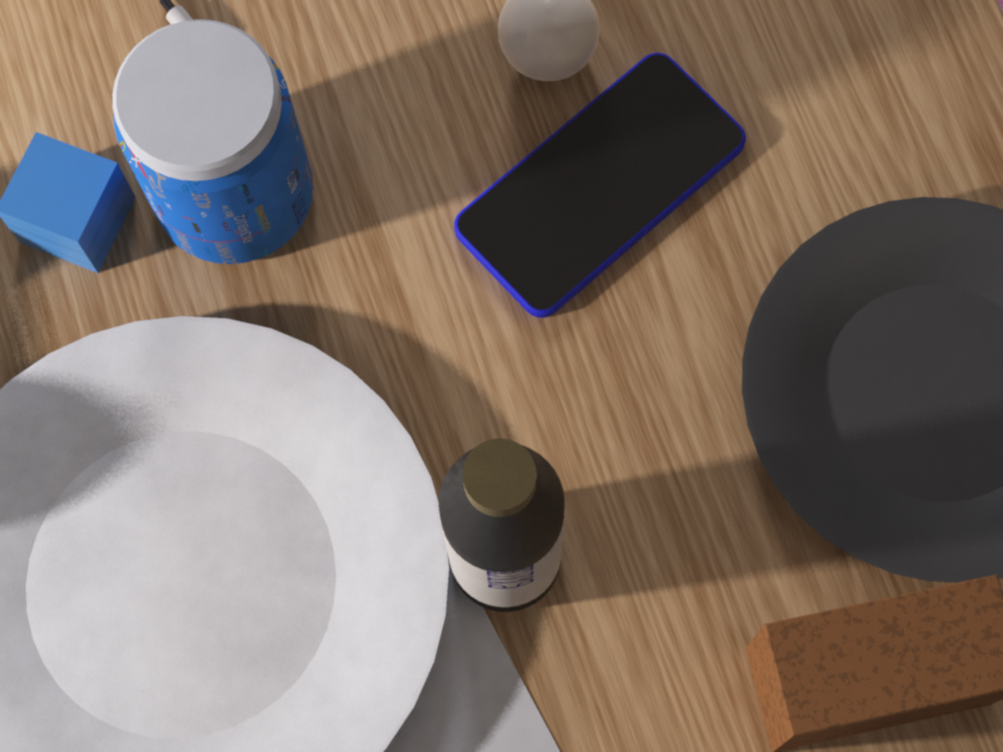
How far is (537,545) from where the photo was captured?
2.627 feet

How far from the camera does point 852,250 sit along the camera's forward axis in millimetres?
957

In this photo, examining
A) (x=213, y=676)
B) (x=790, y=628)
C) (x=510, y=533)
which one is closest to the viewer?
(x=510, y=533)

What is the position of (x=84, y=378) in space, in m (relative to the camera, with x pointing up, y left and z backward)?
(-0.001, 0.209, -0.942)

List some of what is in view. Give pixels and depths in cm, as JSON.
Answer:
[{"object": "ball", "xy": [548, 37], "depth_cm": 95.5}, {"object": "cube", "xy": [66, 202], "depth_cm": 93.6}]

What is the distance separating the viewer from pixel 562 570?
0.925 meters

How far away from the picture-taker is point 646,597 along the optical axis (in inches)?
36.24

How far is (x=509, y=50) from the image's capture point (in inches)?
38.17

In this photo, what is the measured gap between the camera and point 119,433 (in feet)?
3.092

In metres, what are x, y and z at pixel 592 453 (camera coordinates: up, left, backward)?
(-0.039, -0.046, -0.942)

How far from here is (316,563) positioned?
923 millimetres

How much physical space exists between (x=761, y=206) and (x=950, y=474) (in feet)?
0.555

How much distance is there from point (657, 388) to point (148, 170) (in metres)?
0.275

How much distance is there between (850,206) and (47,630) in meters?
0.460

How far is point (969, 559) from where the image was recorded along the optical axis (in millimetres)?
908

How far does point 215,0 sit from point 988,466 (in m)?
0.477

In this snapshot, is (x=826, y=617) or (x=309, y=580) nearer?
(x=826, y=617)

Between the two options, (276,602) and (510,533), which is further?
(276,602)
